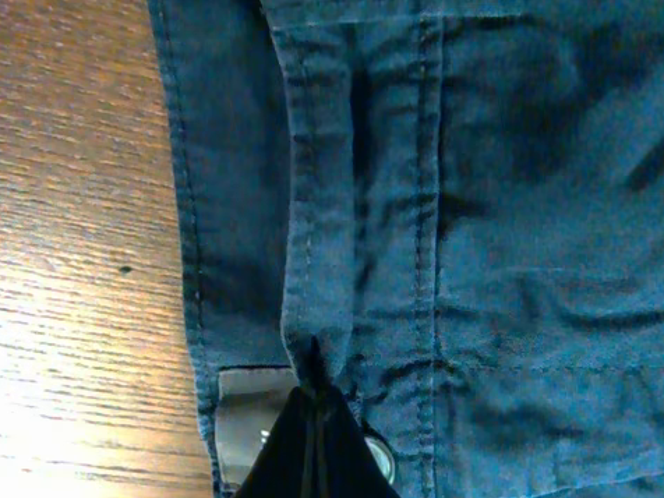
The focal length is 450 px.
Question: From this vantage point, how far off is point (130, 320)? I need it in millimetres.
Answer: 110 mm.

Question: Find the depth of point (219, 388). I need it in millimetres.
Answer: 115 mm.

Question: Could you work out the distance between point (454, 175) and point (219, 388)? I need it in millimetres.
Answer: 78 mm.

